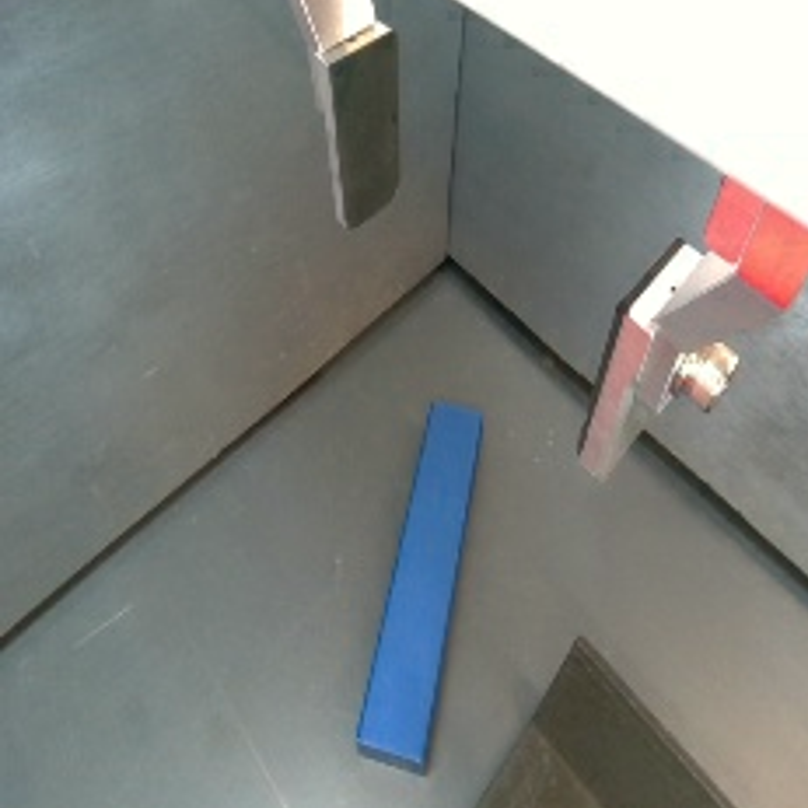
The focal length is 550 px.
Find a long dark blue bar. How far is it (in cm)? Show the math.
Location: (404, 690)
Edge pixels: (394, 581), (453, 591)
Size in pixels = sqrt((453 - 394)**2 + (591 - 581)**2) = 60 px
Actual size ~ 3.0 cm
Depth = focal length * actual size / size in pixels = 550 * 3.0 / 60 = 27.5 cm
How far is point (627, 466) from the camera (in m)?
0.336
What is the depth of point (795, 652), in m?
0.284
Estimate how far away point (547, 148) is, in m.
0.371
